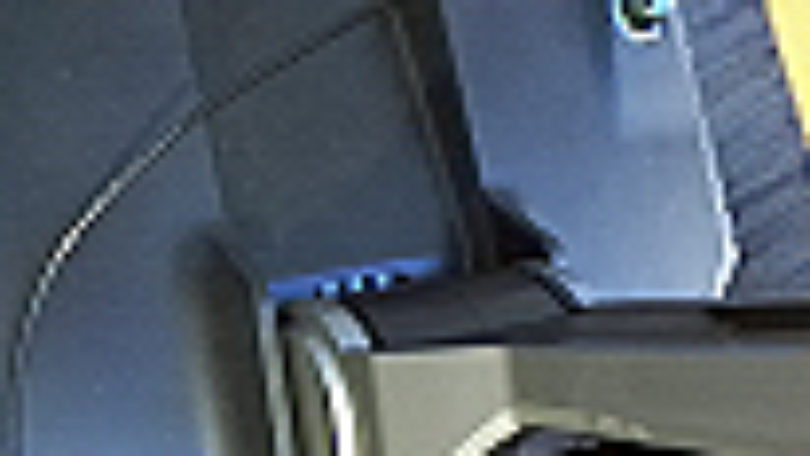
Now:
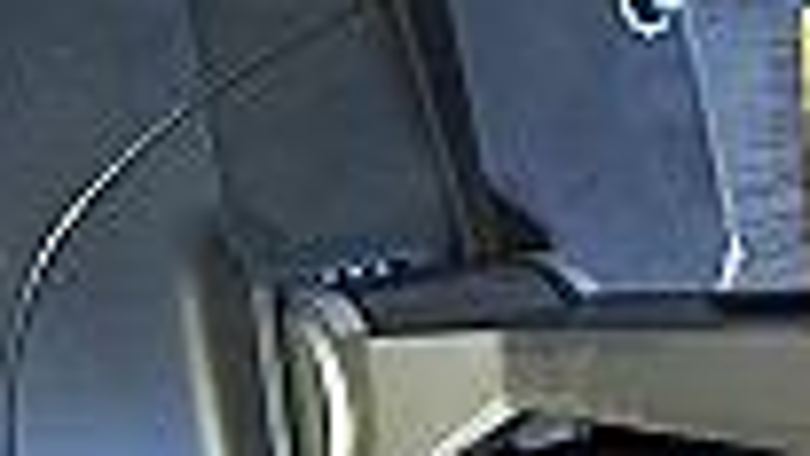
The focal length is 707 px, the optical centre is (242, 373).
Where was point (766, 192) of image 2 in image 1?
[724, 23]
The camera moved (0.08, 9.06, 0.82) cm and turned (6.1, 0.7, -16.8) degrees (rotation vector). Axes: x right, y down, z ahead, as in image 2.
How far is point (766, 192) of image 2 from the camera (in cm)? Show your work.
In image 1: (724, 23)
Lens distortion: small
Without the rotation = (724, 23) rotated by (-6.1, -0.7, 16.8) degrees = (761, 257)
Parallax in y = 257 - 192 = 65 px
Pixels from centre = 257 - 373 = -116 px
Depth = (focal length × move down - pixels from centre × move ahead) / parallax = (707 × 9.06 - (-116) × 0.82) / 65 = (6405.42 - (-95.12)) / 65 = 6500.54 / 65 = 100.0 cm
